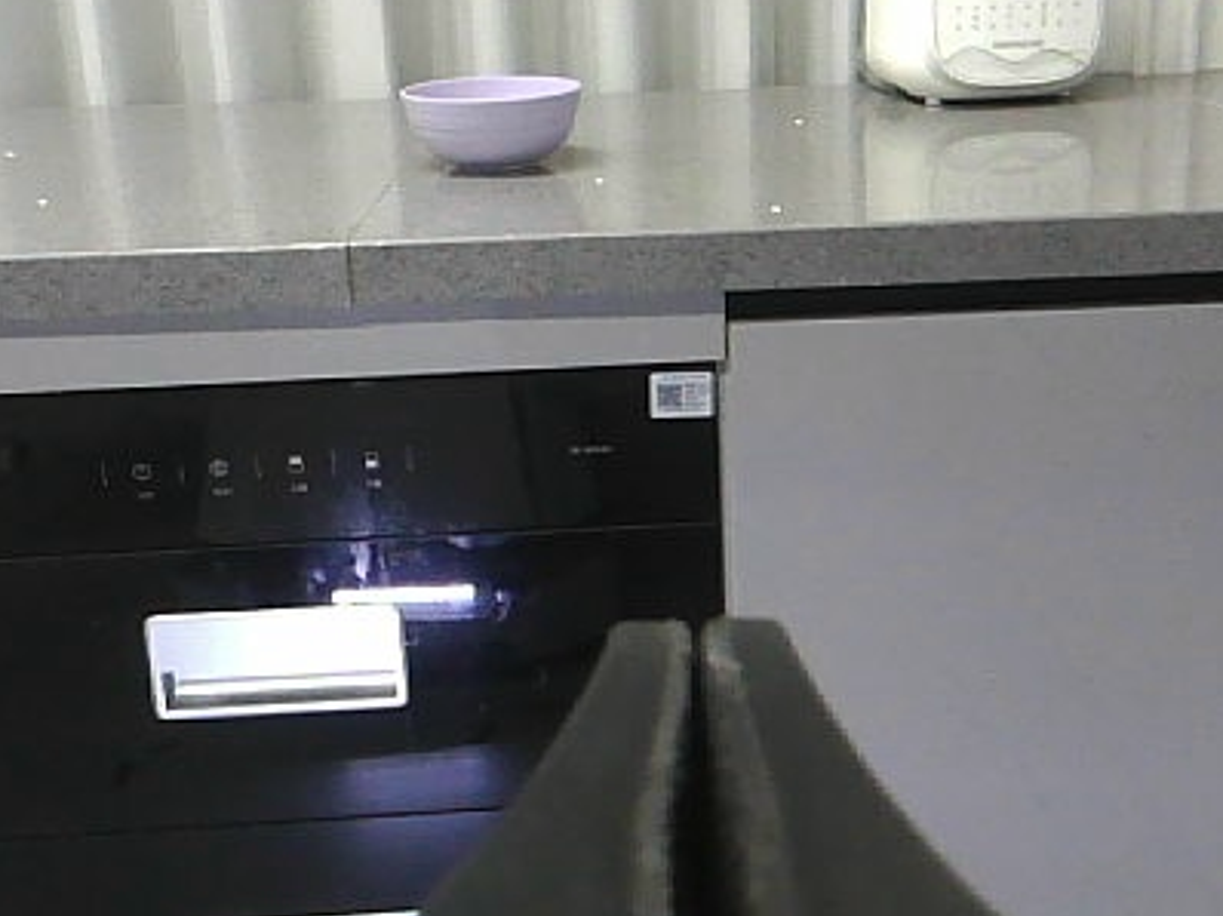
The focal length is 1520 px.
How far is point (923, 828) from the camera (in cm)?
108.7
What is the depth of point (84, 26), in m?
1.516
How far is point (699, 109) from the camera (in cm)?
141.3
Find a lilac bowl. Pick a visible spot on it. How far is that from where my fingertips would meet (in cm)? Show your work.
Where the fingertips would meet: pixel (697, 730), depth: about 12.0 cm
Lilac bowl: pixel (499, 124), depth: about 109.2 cm
Forward = object depth - fingertip depth = 109.2 - 12.0 = 97.2 cm
Right of the fingertips: about -14.1 cm
Down from the fingertips: about -19.2 cm
Distance = sqrt(forward^2 + right^2 + down^2) = sqrt(97.2^2 + (-14.1)^2 + (-19.2)^2) = 100.1 cm
